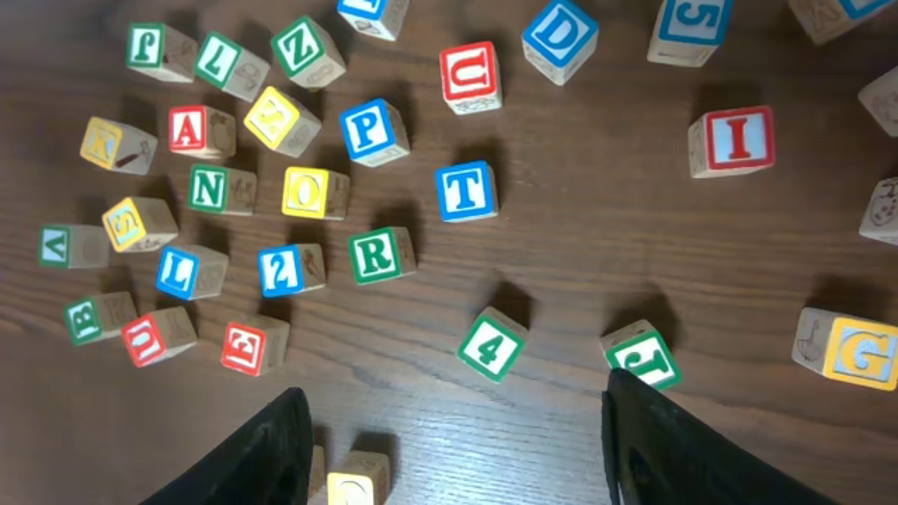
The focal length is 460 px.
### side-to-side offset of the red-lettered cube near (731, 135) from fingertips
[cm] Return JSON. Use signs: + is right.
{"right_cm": 14.2}

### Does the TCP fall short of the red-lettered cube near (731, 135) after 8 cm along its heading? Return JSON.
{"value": true}

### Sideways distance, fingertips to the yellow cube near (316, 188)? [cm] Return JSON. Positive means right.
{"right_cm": -8.0}

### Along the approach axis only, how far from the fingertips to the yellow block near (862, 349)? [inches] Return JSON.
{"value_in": 4.1}

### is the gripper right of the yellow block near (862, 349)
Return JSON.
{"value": false}

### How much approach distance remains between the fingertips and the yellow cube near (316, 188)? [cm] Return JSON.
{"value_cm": 19.7}

